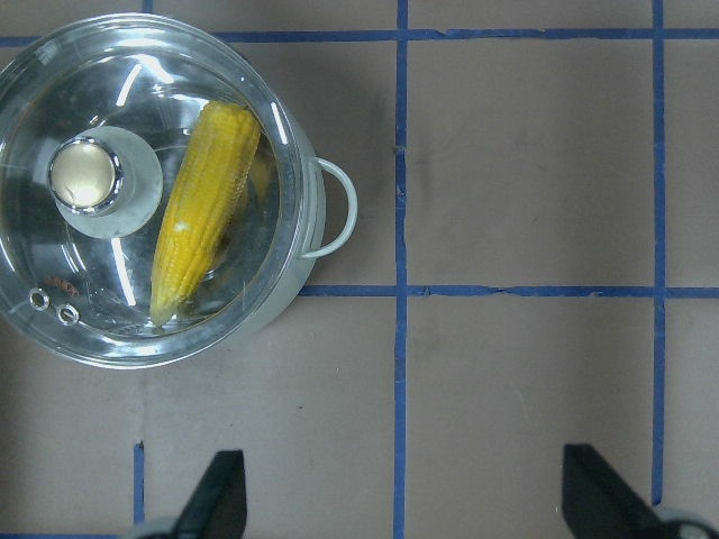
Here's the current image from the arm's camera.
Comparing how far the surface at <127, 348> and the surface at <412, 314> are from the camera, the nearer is the surface at <127, 348>.
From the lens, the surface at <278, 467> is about 0.487 meters away.
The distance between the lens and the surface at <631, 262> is 0.476 meters.
